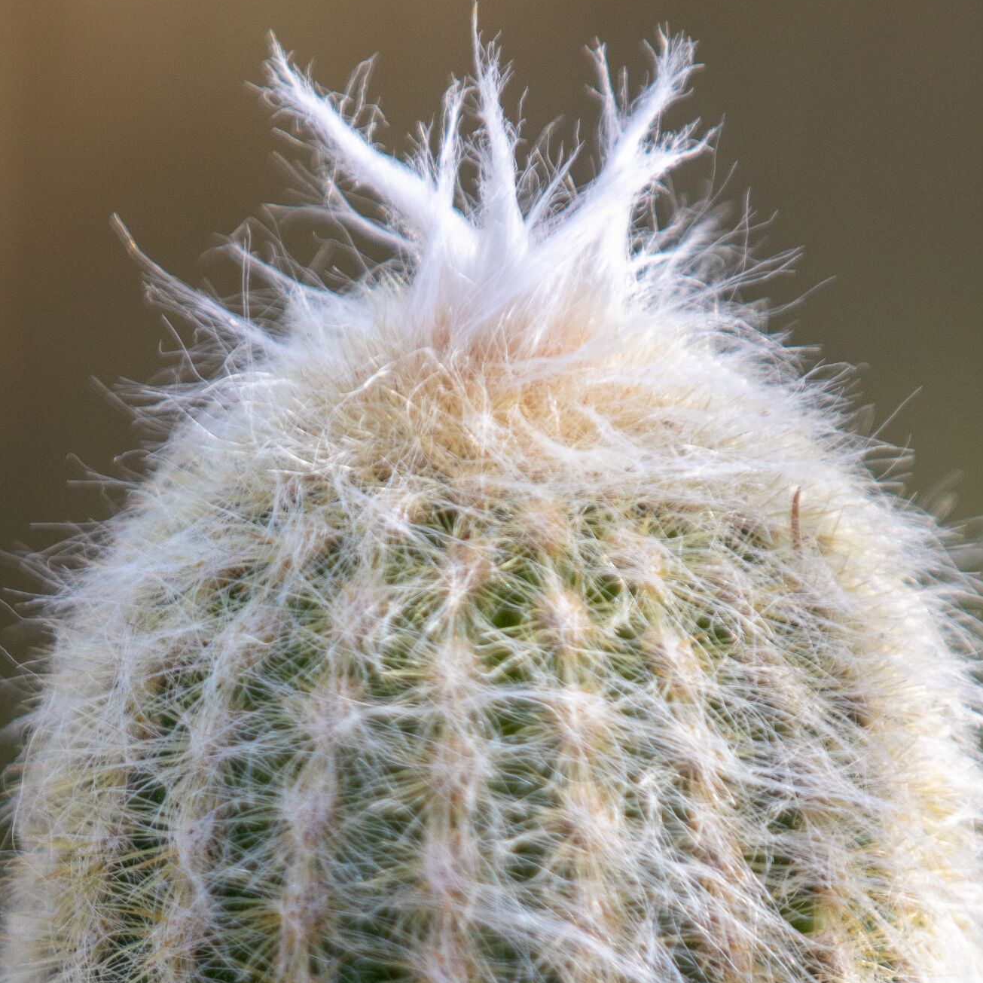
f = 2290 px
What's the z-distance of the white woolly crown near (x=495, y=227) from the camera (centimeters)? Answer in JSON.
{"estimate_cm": 10.3}
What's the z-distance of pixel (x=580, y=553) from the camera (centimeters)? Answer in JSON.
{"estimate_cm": 9.5}
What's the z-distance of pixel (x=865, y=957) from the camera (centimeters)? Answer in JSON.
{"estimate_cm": 9.5}
